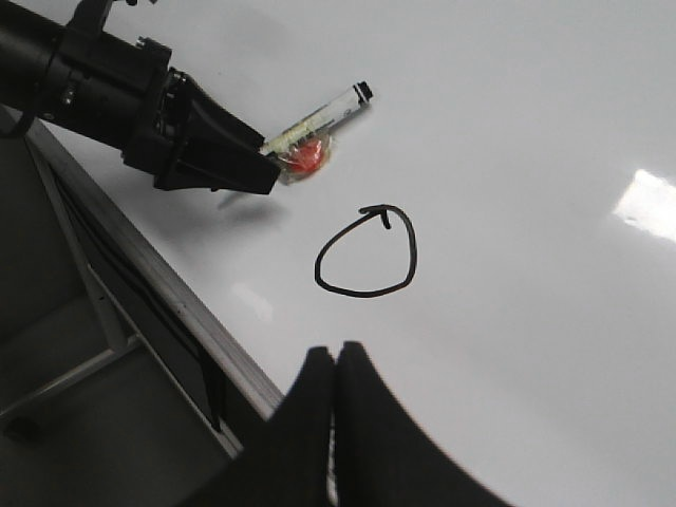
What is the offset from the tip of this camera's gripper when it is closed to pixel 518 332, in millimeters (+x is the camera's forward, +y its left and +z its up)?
(182, -101, -20)

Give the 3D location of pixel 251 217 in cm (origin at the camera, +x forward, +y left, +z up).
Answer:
(39.0, 6.8, 1.9)

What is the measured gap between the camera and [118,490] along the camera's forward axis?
1.051 m

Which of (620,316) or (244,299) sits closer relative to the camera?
(620,316)

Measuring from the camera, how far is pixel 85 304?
4.263ft

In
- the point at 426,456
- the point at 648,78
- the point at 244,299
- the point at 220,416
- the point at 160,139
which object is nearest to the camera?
the point at 426,456

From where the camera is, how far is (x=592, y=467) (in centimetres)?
27.0

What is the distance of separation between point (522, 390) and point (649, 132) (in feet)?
0.541

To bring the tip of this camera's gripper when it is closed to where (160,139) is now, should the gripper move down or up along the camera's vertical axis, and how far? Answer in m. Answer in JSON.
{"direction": "up", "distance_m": 0.086}

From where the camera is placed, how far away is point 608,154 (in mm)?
306

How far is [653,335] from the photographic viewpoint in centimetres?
27.4

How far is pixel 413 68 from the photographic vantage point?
0.372 metres

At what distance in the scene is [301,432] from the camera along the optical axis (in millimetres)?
77

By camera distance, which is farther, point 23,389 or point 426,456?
point 23,389

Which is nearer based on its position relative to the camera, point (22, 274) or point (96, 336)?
point (22, 274)

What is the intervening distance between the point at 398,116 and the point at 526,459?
23.1cm

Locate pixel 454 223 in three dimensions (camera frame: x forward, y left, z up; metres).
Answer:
(0.331, -0.072, 0.012)

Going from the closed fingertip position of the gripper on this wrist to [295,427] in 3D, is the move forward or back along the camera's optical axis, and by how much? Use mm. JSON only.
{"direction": "back", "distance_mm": 39}

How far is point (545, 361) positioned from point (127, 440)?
1.067 meters

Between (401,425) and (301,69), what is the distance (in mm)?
372

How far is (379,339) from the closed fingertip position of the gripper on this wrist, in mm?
216

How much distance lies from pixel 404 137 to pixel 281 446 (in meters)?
0.309

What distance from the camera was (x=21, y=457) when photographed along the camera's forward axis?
1.089 m

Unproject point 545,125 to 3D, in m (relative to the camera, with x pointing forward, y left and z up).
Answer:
(0.325, -0.127, 0.073)

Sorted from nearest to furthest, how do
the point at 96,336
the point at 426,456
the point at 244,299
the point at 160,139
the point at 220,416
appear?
the point at 426,456 → the point at 160,139 → the point at 244,299 → the point at 220,416 → the point at 96,336

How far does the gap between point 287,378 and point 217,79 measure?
257mm

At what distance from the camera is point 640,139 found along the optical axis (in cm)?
30.2
